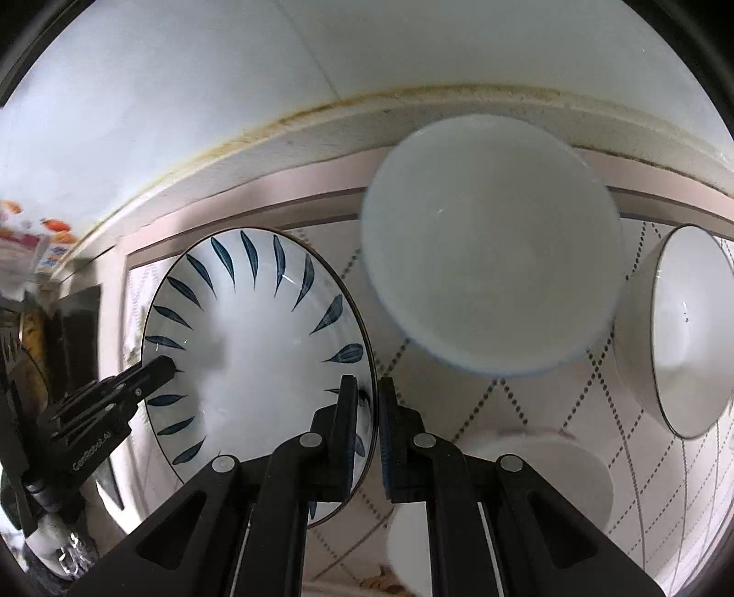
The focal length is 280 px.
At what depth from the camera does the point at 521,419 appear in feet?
0.447

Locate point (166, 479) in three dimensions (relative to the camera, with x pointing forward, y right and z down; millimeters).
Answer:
(218, -224, 188)

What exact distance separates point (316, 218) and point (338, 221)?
0.057 ft

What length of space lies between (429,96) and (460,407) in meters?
0.182

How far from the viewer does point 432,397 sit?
0.153 metres

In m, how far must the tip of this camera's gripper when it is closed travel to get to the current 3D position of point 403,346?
0.042

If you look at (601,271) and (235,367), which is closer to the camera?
(601,271)

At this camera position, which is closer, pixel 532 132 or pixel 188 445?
pixel 532 132

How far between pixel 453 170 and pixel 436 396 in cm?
11.9

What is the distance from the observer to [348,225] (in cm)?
17.8

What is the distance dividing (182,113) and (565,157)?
22.2 centimetres

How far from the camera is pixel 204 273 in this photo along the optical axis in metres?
0.161

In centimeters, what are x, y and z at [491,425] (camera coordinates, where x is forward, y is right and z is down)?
(14.2, 7.2, 6.4)

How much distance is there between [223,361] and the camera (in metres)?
0.177

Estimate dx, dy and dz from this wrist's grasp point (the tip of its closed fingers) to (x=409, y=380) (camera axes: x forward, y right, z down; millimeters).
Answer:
(29, 24, 3)

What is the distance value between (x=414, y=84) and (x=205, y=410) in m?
0.253

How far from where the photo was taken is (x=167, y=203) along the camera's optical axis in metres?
0.217

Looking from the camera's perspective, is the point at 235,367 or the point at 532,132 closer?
the point at 532,132

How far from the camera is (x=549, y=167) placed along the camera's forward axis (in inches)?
3.64

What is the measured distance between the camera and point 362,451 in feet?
0.406

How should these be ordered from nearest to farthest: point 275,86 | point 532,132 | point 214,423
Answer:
1. point 532,132
2. point 275,86
3. point 214,423

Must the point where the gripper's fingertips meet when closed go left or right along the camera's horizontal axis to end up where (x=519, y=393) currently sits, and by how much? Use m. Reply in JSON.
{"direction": "right", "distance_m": 0.086}

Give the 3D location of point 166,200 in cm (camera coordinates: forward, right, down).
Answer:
(21.2, -19.6, -11.0)

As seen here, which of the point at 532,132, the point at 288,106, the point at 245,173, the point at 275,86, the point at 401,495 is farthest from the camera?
the point at 245,173

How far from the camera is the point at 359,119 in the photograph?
0.146 meters

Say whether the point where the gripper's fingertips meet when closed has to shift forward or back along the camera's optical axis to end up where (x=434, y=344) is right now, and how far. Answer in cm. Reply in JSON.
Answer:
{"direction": "back", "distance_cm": 3.1}

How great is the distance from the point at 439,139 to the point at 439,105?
51mm
